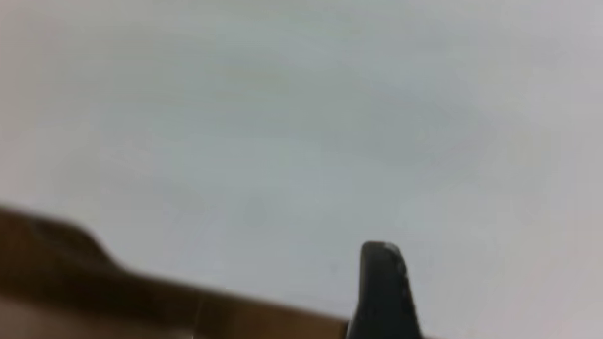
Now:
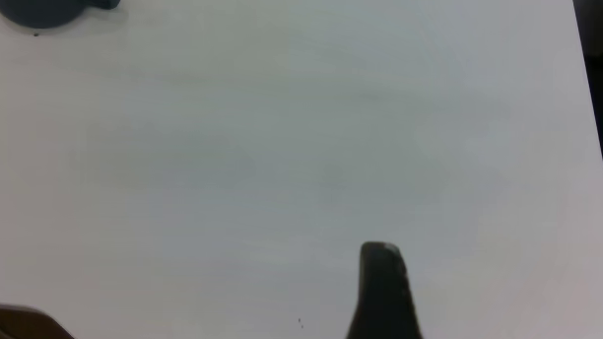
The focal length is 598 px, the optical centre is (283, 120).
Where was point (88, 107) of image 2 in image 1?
[144, 18]
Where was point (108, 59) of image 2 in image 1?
out of view
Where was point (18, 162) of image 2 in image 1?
[72, 65]
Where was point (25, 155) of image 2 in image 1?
[79, 59]
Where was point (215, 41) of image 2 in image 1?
out of view
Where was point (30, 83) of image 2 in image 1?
out of view
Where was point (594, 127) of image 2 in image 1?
out of view
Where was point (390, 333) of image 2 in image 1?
on the gripper
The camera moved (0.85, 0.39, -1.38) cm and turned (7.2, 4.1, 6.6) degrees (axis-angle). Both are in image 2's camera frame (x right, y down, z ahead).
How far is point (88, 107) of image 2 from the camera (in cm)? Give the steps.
Same point in image 1: (144, 18)
Lens distortion: small
Without the rotation = (144, 18) rotated by (-7.2, -4.1, -6.6) degrees = (93, 112)
Parallax in x = 93 − 88 = 5 px, too small to triangulate
Estimated depth ≈ 51.9 cm
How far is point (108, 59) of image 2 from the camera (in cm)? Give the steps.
Same point in image 1: out of view, so can't triangulate
Estimated depth ≈ 54.3 cm
